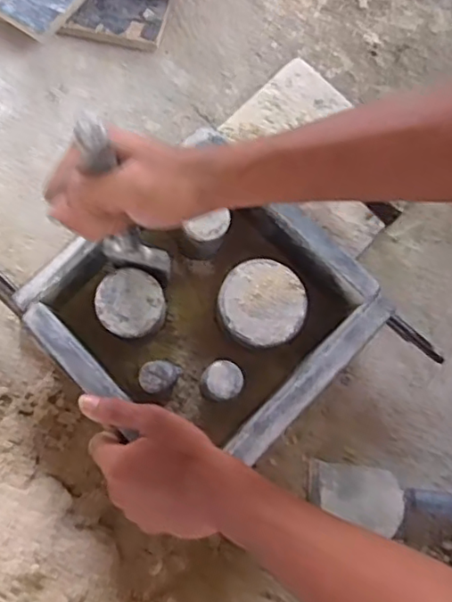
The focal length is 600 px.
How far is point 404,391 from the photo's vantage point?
2.134ft

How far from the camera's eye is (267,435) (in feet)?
1.689

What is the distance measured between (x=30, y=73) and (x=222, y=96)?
227mm

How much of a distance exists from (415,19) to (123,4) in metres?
0.350

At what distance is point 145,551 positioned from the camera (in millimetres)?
568

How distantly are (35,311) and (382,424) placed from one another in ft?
1.194

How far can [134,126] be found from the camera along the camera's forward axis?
25.98 inches

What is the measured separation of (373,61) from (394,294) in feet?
0.900

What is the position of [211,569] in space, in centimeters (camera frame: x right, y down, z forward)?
(-1.7, 23.5, 57.7)

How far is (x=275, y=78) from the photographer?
2.195ft

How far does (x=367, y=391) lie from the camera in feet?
2.123

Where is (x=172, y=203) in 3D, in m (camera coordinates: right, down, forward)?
(-0.033, -0.060, 0.346)

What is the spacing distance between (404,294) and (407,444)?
151mm

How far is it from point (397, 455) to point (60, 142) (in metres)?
0.489

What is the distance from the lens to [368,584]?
0.344m

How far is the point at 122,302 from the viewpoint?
0.518 metres

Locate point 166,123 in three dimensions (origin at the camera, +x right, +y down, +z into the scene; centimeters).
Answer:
(-7.1, -20.8, 66.3)

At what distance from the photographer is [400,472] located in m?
0.636
